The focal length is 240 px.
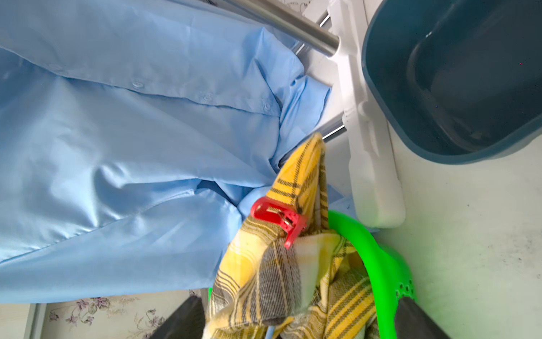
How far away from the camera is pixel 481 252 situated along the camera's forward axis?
178mm

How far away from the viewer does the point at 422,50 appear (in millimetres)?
237

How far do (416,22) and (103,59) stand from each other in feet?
1.29

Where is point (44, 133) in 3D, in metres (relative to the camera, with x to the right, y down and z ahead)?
(-0.239, -0.035, 0.285)

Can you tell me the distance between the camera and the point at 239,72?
0.44m

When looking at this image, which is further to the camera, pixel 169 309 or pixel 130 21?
pixel 169 309

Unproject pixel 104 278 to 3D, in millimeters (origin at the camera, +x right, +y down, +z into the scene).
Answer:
(-184, 114, 290)

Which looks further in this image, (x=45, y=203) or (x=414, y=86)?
(x=45, y=203)

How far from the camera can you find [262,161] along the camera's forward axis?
378 millimetres

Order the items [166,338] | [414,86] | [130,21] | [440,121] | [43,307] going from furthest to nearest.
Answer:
[43,307], [130,21], [414,86], [440,121], [166,338]

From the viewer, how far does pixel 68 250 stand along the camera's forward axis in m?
0.27

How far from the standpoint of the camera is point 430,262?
0.21 metres

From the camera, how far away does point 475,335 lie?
0.18 m

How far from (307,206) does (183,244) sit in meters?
0.22

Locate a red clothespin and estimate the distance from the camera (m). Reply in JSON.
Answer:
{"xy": [279, 215], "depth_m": 0.176}

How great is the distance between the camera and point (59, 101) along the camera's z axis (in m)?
0.31

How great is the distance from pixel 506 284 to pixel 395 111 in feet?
0.49

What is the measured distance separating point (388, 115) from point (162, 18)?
1.219ft
